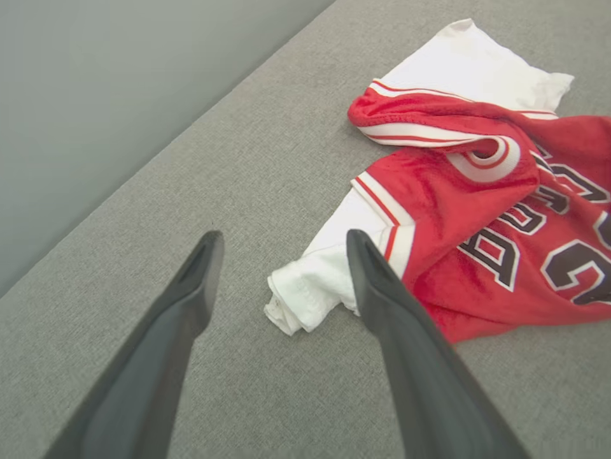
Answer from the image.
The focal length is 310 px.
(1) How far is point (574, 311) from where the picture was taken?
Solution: around 7.8 inches
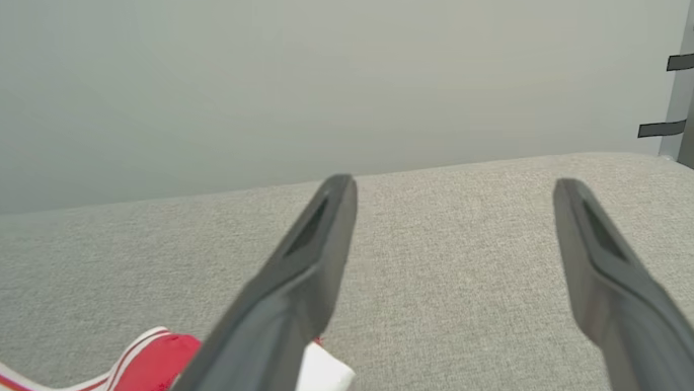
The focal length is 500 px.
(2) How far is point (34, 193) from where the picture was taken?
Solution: around 27.2 inches
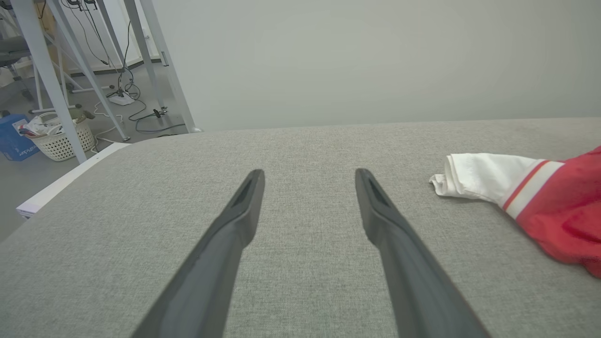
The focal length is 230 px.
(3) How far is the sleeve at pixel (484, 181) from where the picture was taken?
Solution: around 8.2 inches
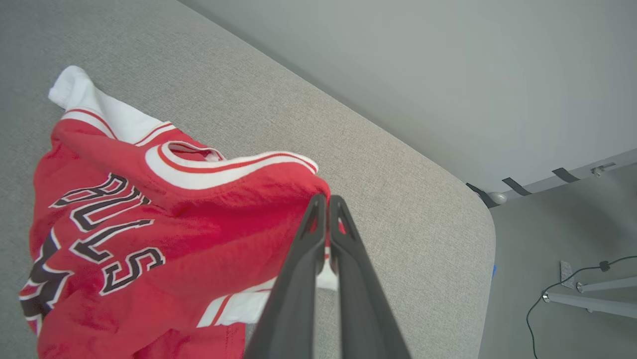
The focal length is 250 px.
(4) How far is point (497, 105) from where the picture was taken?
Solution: around 16.4 inches
